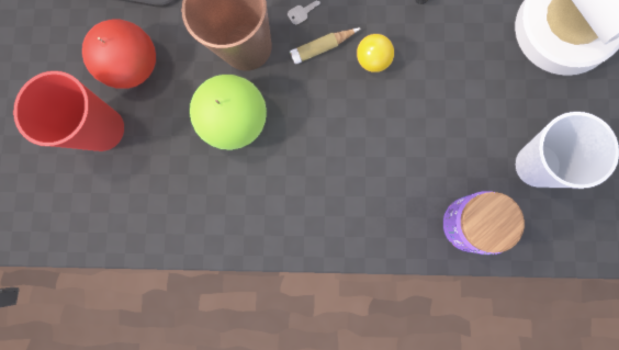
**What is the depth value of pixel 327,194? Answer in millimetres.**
558 mm

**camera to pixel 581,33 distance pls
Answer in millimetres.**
490 mm

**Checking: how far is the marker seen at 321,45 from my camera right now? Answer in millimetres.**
564 mm

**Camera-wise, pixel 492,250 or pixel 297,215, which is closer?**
pixel 492,250

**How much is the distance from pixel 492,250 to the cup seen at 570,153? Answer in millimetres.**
162 mm

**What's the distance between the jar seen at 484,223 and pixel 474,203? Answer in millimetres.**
20 mm

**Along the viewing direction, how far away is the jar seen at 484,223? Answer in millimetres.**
442 mm

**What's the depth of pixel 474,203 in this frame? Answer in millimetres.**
445 mm

